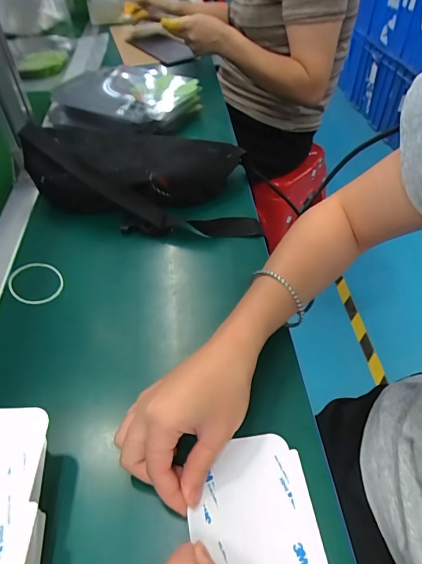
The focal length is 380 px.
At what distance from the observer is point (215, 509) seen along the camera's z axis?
26.9 cm

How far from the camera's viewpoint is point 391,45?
168.8 cm

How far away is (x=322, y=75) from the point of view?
0.82m

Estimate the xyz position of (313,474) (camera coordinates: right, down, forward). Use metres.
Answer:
(0.077, 0.145, 0.285)

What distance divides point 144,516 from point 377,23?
221.4 centimetres

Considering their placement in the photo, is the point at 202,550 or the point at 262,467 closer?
the point at 202,550

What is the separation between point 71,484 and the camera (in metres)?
0.28

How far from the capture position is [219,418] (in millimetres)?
263

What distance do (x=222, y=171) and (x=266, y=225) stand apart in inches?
23.98

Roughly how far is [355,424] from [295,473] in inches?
7.78

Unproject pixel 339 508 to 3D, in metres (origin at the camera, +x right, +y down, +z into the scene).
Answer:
(0.093, 0.165, 0.274)

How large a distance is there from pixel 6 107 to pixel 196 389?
16.76 inches

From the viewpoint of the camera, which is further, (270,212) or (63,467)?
(270,212)

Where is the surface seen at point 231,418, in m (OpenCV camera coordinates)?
(0.015, 0.096, 0.266)

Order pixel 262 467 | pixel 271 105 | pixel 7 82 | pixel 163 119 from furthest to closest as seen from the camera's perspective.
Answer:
pixel 271 105 > pixel 163 119 > pixel 7 82 > pixel 262 467

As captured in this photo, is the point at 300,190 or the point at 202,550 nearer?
the point at 202,550

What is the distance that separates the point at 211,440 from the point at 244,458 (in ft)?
0.16

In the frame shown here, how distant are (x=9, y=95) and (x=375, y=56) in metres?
1.97

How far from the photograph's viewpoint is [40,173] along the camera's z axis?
467 mm

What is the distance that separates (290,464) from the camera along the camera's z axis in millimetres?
288

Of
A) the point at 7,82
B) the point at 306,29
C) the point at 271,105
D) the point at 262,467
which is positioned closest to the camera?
the point at 262,467

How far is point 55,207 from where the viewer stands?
0.48m

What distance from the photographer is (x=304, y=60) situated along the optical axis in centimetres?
77.3
